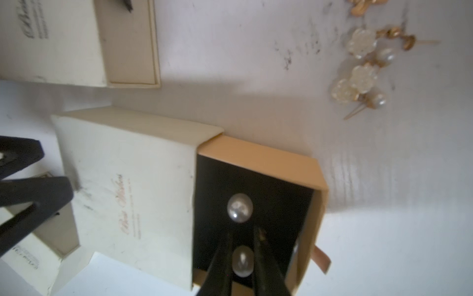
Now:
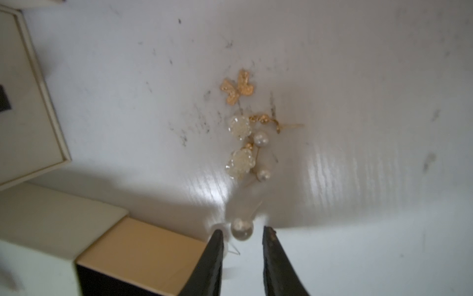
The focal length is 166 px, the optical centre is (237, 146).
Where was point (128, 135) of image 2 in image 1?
[228, 56]
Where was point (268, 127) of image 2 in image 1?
[394, 44]
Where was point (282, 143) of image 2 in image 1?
[406, 65]
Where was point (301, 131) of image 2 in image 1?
[434, 50]
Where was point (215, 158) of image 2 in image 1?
[320, 84]
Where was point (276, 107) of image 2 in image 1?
[408, 20]
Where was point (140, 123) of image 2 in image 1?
[243, 42]
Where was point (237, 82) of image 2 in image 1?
out of view
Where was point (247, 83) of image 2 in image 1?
out of view
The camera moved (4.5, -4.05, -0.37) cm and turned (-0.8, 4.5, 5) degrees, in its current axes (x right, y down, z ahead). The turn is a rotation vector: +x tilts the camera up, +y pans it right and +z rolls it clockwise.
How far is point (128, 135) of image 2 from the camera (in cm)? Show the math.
In image 1: (228, 56)
Lens distortion: small, but non-square pixels can throw off triangulation
Depth by eye ≈ 9.3 cm
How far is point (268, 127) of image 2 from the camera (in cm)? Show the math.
In image 1: (394, 44)
Lens distortion: small, but non-square pixels can throw off triangulation
Depth by eye ≈ 8.3 cm
